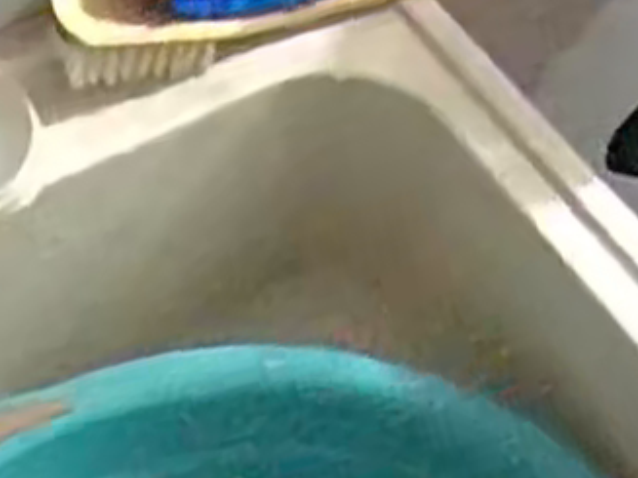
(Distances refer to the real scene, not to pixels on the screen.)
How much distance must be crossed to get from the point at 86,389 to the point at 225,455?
0.069 m

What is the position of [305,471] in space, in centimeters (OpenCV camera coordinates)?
(-0.6, 10.3, 62.0)

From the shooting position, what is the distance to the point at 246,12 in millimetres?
619

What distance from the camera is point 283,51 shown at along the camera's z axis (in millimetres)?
644

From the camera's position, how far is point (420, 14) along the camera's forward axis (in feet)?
2.139

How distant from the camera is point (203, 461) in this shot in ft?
2.047

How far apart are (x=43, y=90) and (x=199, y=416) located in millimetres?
162

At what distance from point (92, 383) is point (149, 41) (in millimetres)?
154

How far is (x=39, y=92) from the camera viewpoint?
62.5 centimetres

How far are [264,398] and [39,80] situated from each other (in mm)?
175

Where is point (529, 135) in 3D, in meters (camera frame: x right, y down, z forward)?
(0.091, -0.045, 0.614)

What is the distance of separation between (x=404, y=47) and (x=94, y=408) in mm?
215

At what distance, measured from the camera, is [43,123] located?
0.621 meters

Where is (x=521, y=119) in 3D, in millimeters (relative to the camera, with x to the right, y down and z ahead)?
(88, -52, 619)

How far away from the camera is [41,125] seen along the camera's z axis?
0.611m

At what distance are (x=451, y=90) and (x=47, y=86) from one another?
0.594ft

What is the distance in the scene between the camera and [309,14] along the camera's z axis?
2.091 feet

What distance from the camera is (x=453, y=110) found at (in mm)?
625
